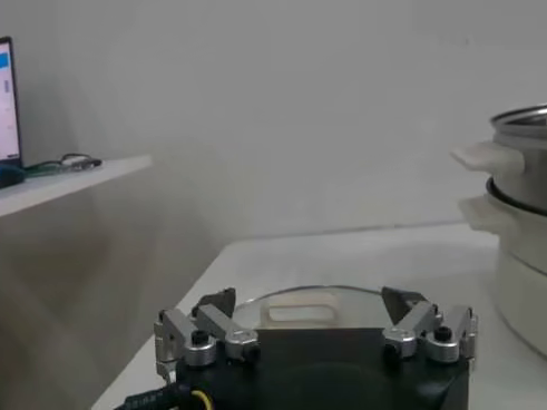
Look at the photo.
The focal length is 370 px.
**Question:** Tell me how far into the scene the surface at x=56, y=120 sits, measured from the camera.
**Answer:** 0.806 m.

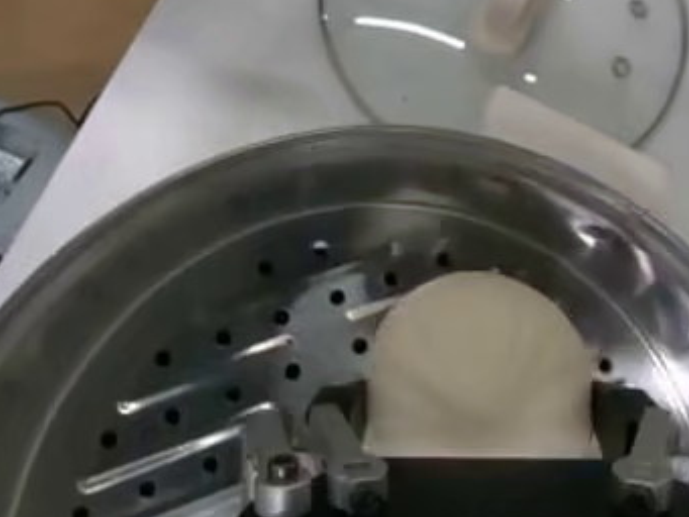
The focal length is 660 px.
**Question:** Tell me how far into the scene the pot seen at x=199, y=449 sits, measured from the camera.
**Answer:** 0.276 m.

